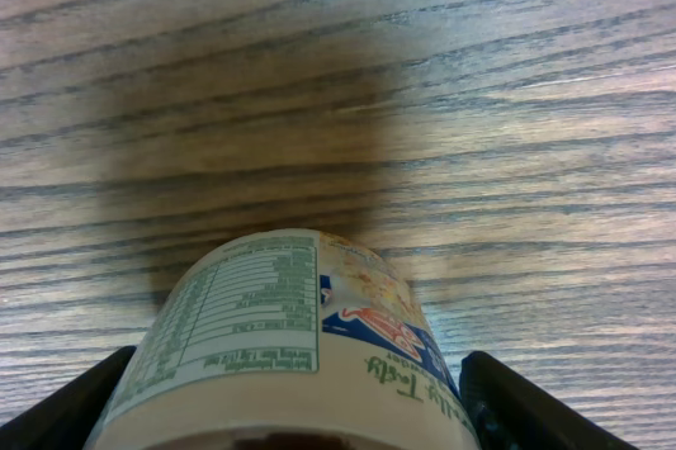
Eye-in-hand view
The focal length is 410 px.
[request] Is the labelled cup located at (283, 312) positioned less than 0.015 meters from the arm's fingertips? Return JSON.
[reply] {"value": false}
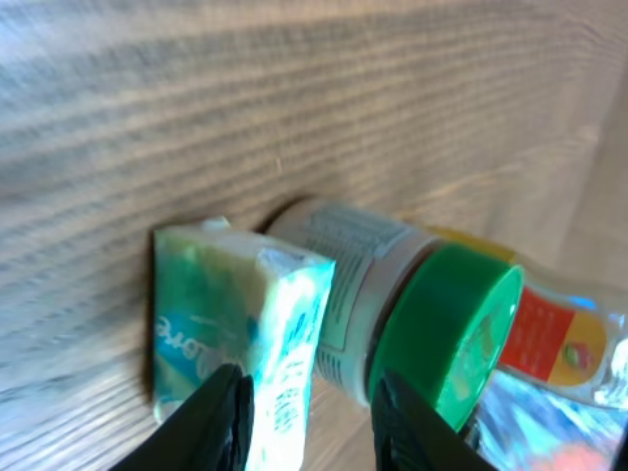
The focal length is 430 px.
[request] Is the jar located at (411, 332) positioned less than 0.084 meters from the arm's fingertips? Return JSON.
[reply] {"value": true}
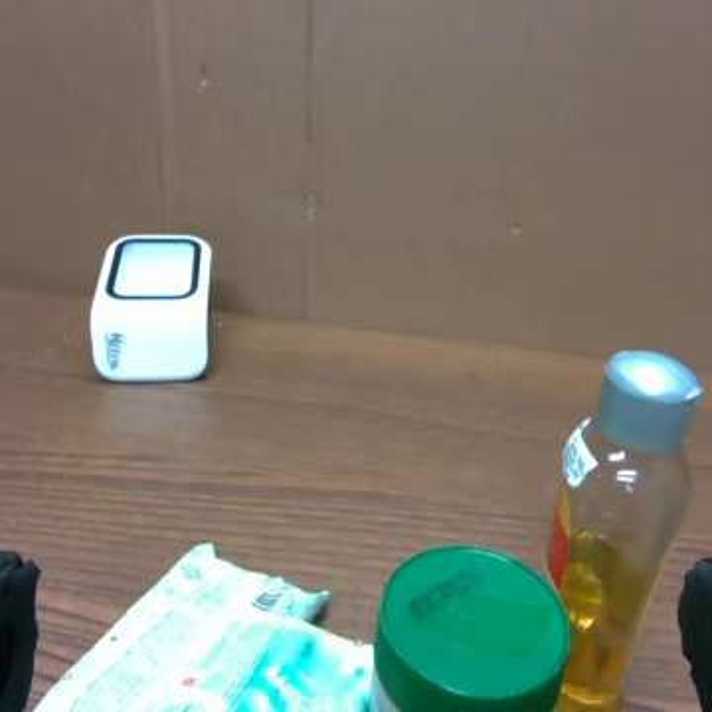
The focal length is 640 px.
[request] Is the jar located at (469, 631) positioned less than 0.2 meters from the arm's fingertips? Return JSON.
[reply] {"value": true}
